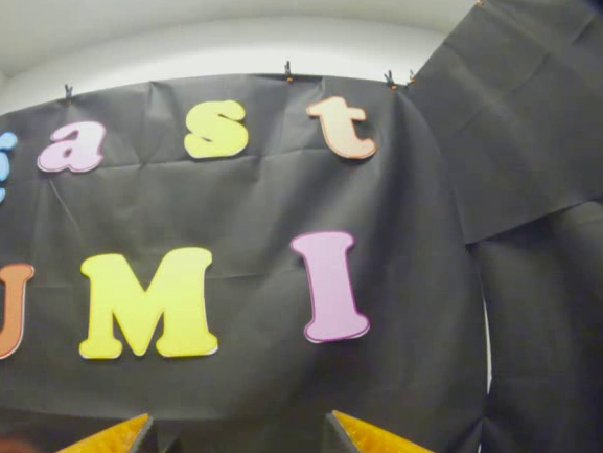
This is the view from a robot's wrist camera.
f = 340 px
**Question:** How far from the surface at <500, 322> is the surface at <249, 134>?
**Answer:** 90.7 cm or so.

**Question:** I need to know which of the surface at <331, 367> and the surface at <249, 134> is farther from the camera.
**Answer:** The surface at <249, 134> is further.

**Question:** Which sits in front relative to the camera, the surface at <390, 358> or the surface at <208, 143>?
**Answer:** The surface at <390, 358> is closer.

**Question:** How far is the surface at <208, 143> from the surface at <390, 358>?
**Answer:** Around 81.7 cm.

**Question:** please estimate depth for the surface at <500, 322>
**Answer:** 73.8 cm.

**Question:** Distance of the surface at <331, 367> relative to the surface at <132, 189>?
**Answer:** It comes to 73.3 cm.

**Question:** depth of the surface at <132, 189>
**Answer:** 82.6 cm.

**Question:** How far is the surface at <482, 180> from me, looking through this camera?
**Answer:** It's roughly 83.7 cm from the lens.

